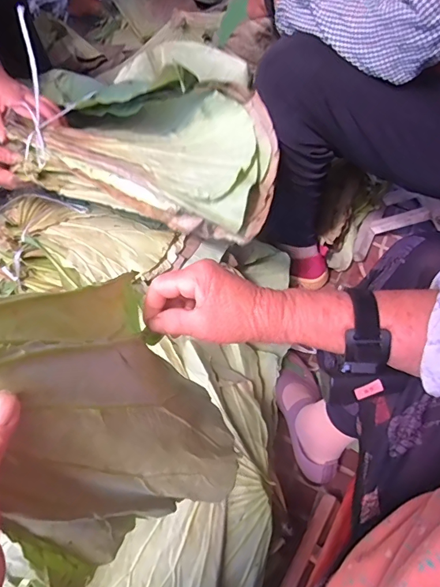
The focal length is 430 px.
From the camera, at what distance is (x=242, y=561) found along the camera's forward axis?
0.606 metres

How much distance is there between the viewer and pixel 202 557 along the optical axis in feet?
1.976

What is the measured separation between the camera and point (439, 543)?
10.08 inches

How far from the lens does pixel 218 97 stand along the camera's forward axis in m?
0.628

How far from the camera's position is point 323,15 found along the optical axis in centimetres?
56.6

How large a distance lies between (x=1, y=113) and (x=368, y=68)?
0.522 metres

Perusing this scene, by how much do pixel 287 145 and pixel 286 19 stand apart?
18.2 cm

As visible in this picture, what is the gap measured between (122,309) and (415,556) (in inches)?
10.45

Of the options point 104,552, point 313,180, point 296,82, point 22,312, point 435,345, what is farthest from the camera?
point 313,180

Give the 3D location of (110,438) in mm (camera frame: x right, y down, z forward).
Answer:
(-71, 94, 282)

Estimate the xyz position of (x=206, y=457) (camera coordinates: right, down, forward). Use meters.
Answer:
(-0.012, 0.136, 0.360)

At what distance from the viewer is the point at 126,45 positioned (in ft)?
4.537

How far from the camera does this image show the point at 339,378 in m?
0.384

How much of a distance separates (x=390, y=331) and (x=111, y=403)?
22.4 cm

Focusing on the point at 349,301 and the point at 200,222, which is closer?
the point at 349,301

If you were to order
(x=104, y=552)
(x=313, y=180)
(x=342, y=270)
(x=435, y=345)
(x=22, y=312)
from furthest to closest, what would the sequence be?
(x=342, y=270), (x=313, y=180), (x=104, y=552), (x=435, y=345), (x=22, y=312)

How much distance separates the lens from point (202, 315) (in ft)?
1.149

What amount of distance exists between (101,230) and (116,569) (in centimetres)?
49.9

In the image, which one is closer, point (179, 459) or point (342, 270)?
point (179, 459)

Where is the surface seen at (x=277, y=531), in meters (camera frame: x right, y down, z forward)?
(0.083, 0.344, 0.632)

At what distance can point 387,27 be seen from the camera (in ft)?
1.686

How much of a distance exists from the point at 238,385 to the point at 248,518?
0.204 metres

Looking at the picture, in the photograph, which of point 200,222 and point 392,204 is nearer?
point 200,222
